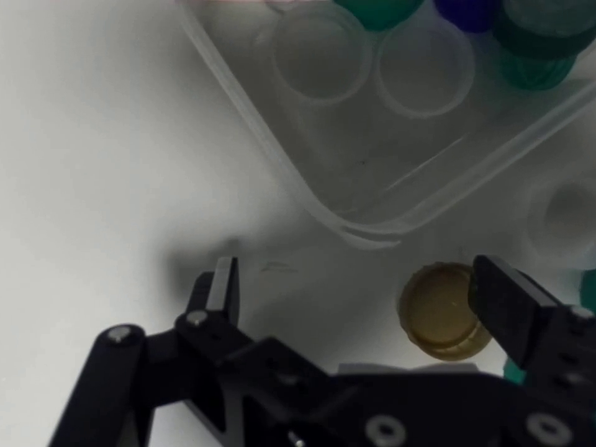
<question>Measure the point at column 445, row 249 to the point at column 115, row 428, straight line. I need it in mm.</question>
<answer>It's about 149 mm.</answer>
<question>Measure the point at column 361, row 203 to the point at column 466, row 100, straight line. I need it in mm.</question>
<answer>It's about 64 mm.</answer>
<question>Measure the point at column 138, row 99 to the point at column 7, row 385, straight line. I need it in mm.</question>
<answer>It's about 121 mm.</answer>
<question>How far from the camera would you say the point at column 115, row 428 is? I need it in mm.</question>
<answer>75 mm or so.</answer>
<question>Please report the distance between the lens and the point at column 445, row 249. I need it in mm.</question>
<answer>I'd say 187 mm.</answer>
